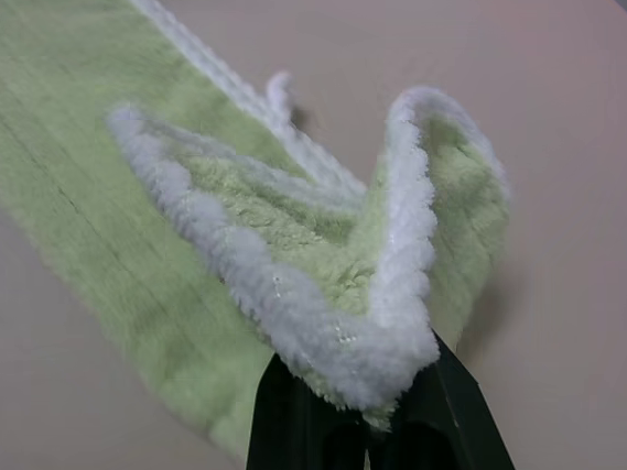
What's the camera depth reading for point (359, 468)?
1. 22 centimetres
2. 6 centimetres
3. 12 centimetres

2

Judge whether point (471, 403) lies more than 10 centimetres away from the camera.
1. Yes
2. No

2

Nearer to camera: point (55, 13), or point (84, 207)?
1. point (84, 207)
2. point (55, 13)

1

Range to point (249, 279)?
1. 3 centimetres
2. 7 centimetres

2

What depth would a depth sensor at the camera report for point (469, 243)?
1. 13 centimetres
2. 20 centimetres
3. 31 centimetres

1

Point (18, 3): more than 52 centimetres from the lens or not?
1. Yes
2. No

2

